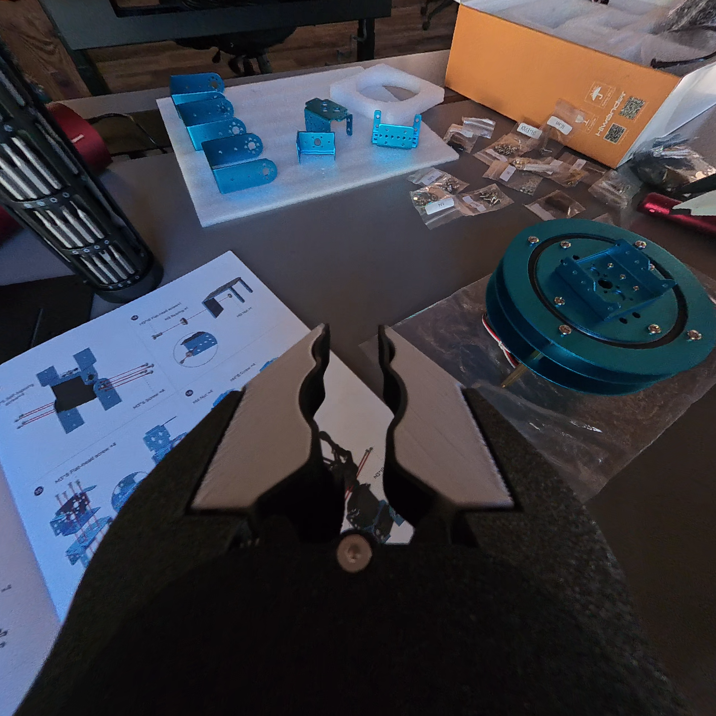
how much further back is pixel (374, 328) compared to pixel (623, 377)
(in cm) Leave out the unit.
9.2

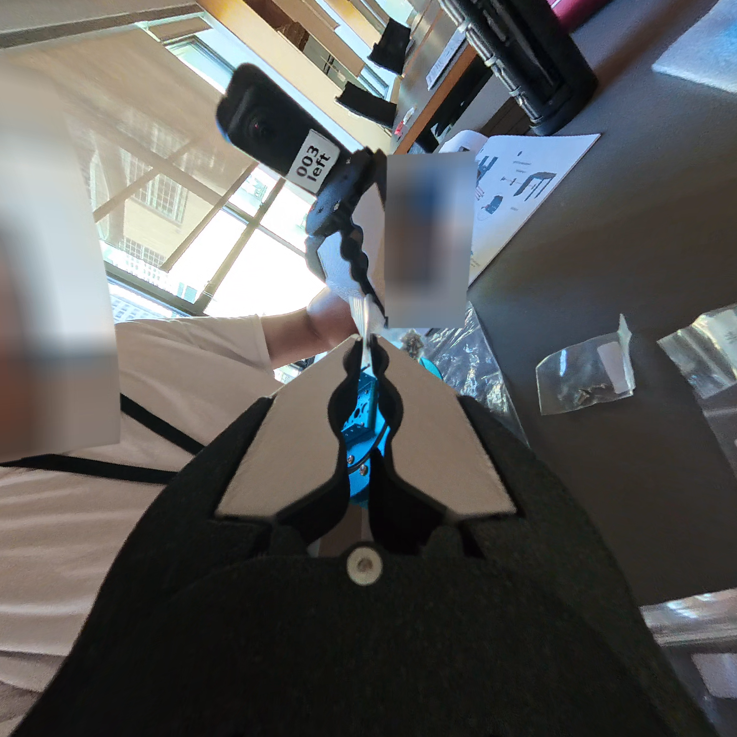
how much further back is pixel (159, 218) compared to pixel (564, 247)
(in cm) Leave out the unit.
190.8

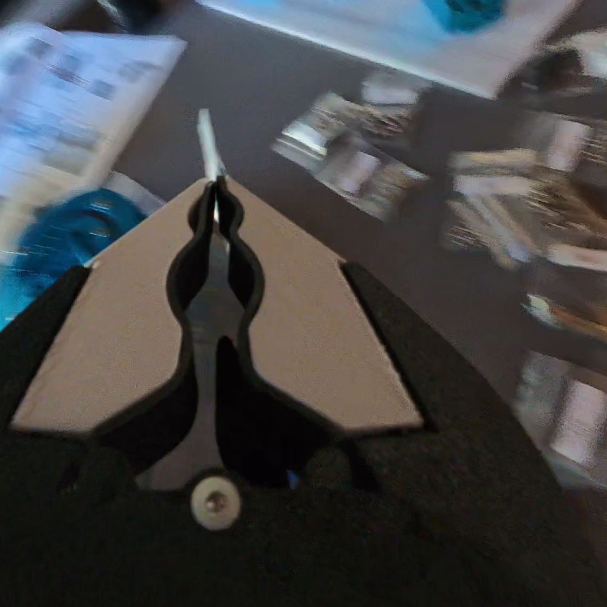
how much further back is pixel (132, 3) compared to pixel (86, 211)
(in cm) Leave out the unit.
13.6

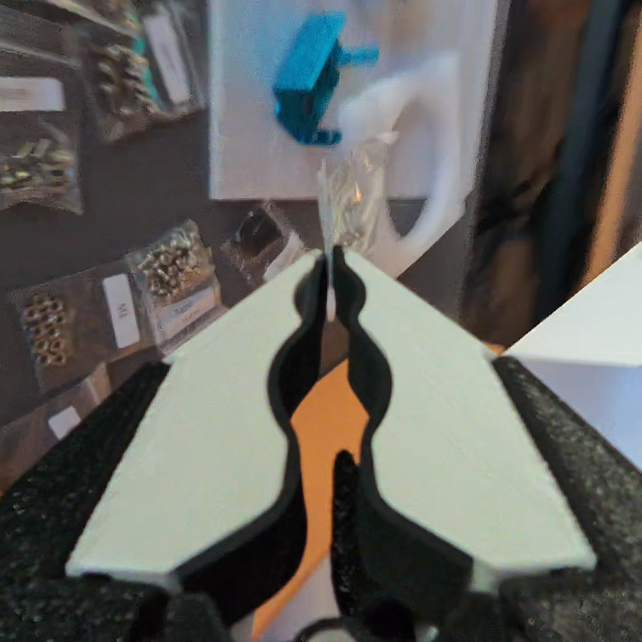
how much further back is pixel (510, 100) compared to pixel (27, 14)
(in cm) Leave out the unit.
212.7

